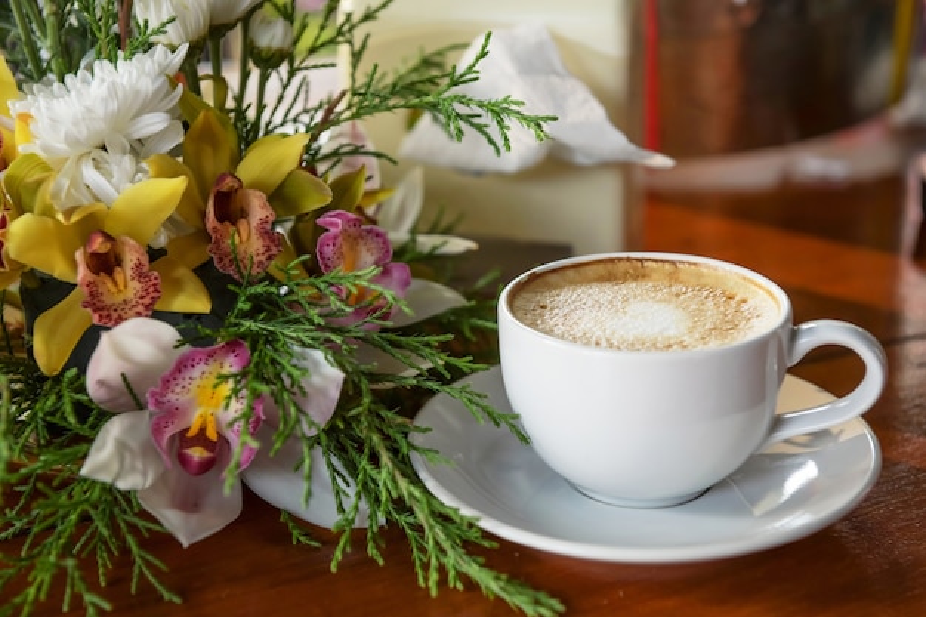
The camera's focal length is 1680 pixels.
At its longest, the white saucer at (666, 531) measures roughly 6in.
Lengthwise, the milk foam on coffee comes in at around 4in.
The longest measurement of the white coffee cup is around 5in.
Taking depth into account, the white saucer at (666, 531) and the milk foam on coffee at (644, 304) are 3in apart.
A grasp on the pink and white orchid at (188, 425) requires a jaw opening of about 3in.
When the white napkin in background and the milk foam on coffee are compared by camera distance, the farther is the white napkin in background.
